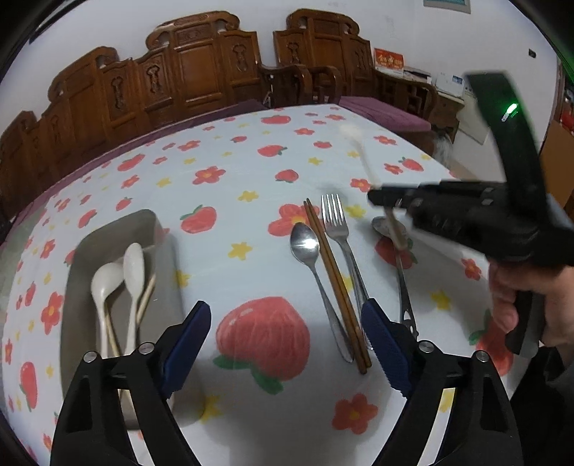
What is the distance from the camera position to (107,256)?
0.682 ft

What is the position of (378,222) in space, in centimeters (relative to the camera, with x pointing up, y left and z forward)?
(2.6, -11.0, 24.8)

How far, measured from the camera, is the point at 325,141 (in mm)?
408

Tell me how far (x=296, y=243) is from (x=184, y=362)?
0.529 ft

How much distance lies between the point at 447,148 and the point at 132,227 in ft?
6.189

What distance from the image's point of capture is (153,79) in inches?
29.91

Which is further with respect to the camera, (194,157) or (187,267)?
(194,157)

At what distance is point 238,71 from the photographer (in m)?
0.915

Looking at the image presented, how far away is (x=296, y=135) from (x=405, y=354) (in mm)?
451

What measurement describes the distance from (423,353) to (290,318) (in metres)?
0.129

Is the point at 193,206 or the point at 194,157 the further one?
the point at 194,157

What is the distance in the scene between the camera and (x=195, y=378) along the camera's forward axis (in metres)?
0.142

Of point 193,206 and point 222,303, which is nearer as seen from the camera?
point 222,303

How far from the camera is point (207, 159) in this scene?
1.224 feet

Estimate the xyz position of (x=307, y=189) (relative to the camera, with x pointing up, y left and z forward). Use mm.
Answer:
(76, -28, 299)

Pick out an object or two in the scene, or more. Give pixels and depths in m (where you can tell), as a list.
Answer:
- steel spoon (304,247): 0.217 m
- white spoon (135,261): 0.198 m
- blurred fork (362,154)
- metal tray (107,229): 0.191 m
- steel fork (337,229): 0.245 m
- white ladle (104,283): 0.175 m

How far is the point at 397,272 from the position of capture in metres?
0.207

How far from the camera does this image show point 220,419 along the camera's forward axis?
0.407 feet
